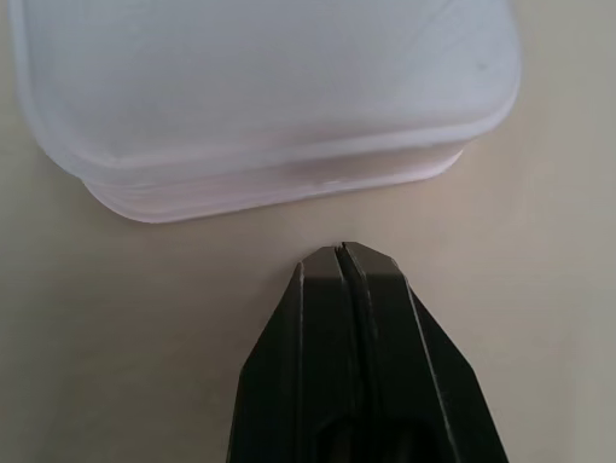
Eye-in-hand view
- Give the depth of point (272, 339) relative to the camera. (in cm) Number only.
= 6.5
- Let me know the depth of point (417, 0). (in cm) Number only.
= 8.8
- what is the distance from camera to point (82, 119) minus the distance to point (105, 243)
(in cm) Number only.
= -2.2
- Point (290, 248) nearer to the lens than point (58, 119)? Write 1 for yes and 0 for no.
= 0
